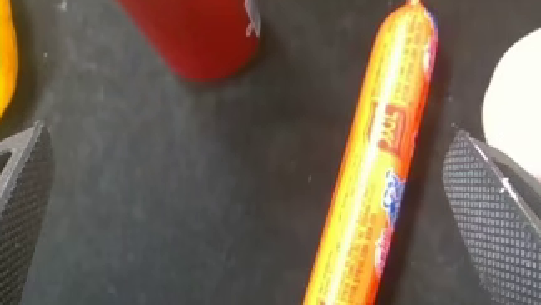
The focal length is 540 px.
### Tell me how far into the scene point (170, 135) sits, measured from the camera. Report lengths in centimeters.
It's 28.4 cm away.

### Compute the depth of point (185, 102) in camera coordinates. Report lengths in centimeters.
It's 28.7 cm away.

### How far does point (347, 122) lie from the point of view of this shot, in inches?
10.6 in, roughly.

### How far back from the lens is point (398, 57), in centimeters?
24.9 cm from the camera.

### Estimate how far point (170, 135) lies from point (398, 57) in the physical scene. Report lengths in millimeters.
119 mm or so.

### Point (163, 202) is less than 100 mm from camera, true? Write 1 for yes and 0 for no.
0

